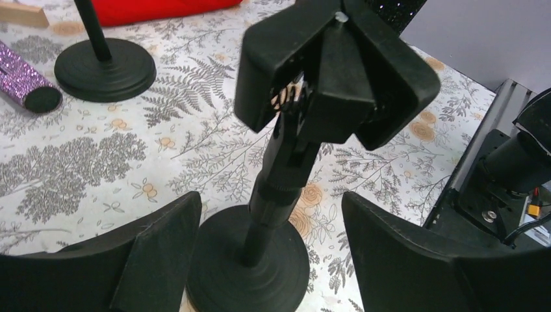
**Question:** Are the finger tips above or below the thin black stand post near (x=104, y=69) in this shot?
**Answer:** below

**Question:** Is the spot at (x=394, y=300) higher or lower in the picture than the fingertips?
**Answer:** lower

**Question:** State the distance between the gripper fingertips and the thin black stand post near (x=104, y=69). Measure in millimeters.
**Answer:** 299 millimeters

